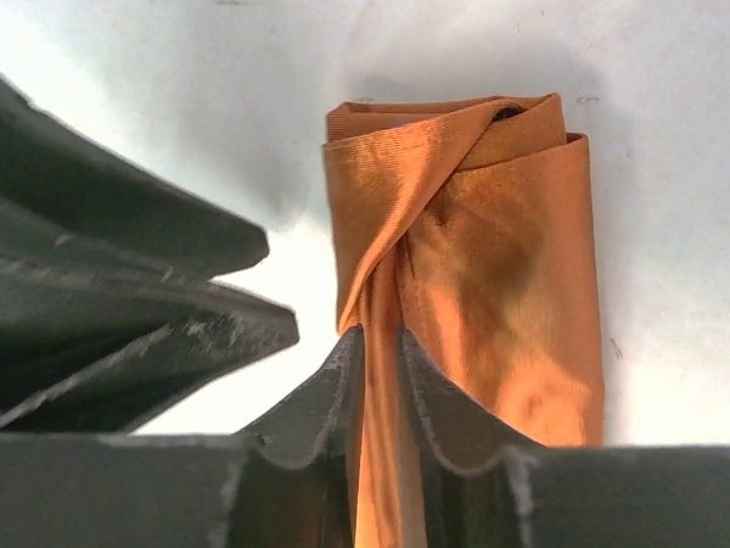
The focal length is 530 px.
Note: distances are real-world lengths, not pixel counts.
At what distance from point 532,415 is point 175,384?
0.348ft

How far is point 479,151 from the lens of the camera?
0.476 ft

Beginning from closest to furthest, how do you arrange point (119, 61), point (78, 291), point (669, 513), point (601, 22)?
point (669, 513)
point (78, 291)
point (601, 22)
point (119, 61)

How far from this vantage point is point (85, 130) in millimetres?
224

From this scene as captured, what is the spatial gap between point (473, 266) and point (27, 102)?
0.443ft

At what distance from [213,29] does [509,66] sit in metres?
0.106

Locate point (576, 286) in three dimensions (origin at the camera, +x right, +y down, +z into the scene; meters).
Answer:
(0.061, 0.004, 0.149)

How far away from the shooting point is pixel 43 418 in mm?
125

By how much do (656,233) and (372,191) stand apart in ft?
0.276

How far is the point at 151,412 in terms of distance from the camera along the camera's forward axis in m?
0.138

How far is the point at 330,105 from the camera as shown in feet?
0.588

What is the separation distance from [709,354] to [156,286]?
15.6cm

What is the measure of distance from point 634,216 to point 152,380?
0.143 metres

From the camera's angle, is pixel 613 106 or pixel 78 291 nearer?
pixel 78 291

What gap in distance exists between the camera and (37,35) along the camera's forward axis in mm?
221

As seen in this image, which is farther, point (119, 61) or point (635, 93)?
point (119, 61)

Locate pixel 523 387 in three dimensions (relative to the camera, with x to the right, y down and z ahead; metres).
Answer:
(0.049, 0.035, 0.160)

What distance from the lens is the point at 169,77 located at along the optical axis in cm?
20.1

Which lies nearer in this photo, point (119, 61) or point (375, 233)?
point (375, 233)

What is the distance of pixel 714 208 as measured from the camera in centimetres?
14.3

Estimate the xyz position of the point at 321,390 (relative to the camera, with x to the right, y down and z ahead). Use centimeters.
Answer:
(-0.8, 2.2, 9.9)

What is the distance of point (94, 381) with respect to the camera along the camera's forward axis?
12.6 centimetres

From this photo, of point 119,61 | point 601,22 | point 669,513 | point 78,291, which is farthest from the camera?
point 119,61
